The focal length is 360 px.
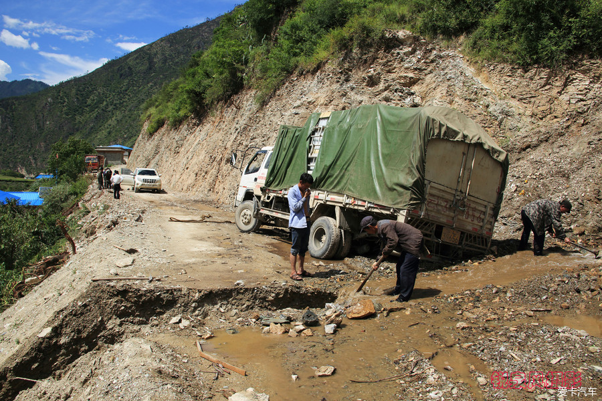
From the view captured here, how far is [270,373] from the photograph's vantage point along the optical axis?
136 inches

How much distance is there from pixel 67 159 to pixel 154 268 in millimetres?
51590

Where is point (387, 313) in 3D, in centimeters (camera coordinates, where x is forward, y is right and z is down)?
(491, 118, 155)

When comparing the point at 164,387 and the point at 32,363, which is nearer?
the point at 164,387

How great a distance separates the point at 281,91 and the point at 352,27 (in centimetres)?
509

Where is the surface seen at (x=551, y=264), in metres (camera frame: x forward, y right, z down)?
(7.14, 4.97, 1.27)

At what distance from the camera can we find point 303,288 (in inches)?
219

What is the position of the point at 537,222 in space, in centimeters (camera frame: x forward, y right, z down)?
(764, 501, 46)

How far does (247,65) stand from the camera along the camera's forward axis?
23.9 m

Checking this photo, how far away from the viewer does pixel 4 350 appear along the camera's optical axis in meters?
4.09

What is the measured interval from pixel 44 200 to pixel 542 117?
104ft

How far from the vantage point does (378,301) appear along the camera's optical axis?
539 cm

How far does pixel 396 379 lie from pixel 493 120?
412 inches

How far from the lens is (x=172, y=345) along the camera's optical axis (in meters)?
3.94

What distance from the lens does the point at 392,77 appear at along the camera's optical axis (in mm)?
14094

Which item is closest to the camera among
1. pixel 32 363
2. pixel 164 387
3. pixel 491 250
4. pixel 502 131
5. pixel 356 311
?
pixel 164 387

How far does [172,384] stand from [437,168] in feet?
18.8

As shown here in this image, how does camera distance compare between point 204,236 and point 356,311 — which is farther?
point 204,236

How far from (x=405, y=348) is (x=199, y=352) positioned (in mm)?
2207

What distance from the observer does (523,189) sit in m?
10.1

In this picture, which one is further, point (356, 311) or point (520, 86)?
point (520, 86)

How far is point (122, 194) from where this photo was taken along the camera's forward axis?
22.1 m

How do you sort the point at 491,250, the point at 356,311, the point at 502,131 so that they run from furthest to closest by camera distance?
the point at 502,131 → the point at 491,250 → the point at 356,311
